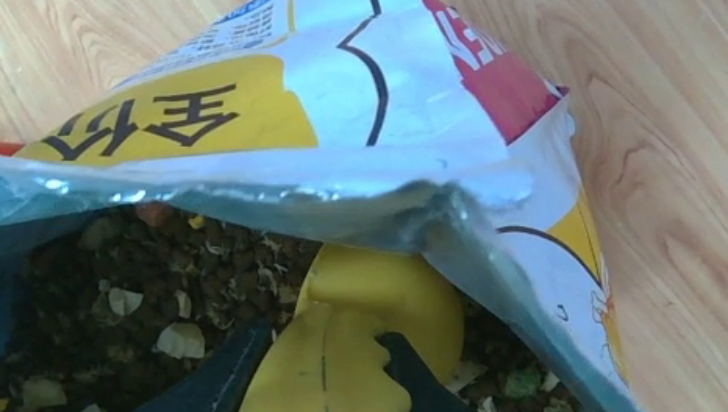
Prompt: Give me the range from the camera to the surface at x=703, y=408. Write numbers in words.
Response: Thirty-two centimetres.

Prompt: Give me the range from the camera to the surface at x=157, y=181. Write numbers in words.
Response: Nine centimetres.

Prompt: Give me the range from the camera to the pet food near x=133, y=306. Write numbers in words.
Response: Twenty-eight centimetres.

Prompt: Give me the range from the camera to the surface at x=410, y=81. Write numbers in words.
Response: Twelve centimetres.

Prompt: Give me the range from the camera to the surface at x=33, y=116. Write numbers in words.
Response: Forty-one centimetres.

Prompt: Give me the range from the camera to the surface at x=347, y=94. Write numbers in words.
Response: Twelve centimetres.

